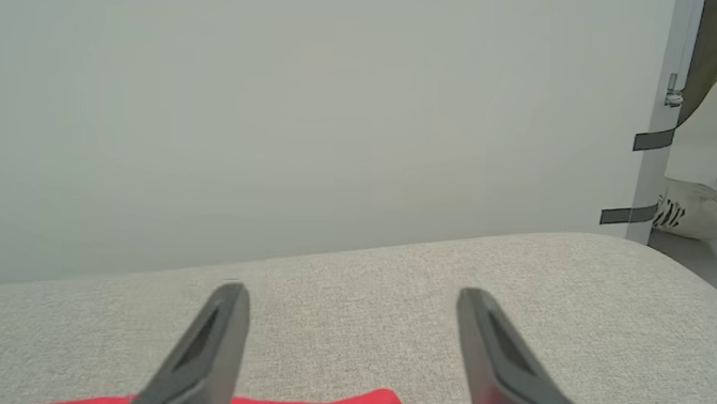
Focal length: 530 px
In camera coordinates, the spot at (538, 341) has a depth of 12.9 inches.
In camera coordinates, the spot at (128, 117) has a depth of 23.7 inches.
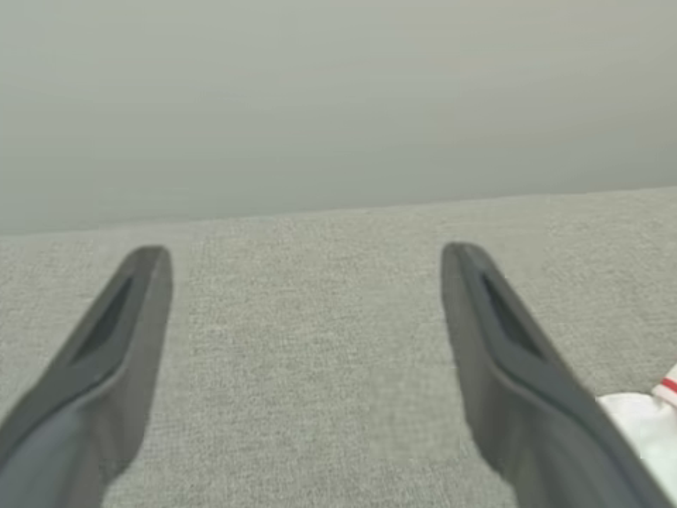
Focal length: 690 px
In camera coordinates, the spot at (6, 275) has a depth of 14.7 inches.
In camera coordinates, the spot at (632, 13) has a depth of 24.9 inches.
